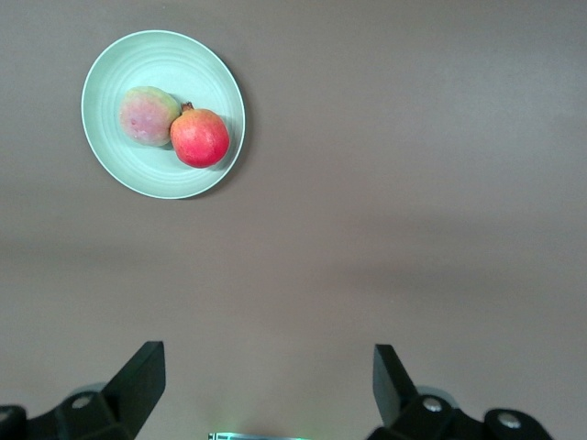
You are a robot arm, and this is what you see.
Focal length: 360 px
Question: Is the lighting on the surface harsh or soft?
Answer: The lighting is fairly soft, with gentle shadows on the grey surface.

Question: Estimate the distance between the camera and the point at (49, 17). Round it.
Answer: About 48 centimetres from the camera.

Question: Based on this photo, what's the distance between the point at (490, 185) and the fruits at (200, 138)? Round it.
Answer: Around 43 centimetres, point to point.

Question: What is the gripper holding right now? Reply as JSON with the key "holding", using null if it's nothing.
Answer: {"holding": null}

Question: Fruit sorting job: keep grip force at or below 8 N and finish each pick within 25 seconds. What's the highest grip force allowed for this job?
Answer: 8 N

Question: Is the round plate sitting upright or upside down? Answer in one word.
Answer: Upright

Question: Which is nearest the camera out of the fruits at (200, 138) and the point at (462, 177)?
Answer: That's the fruits at (200, 138).

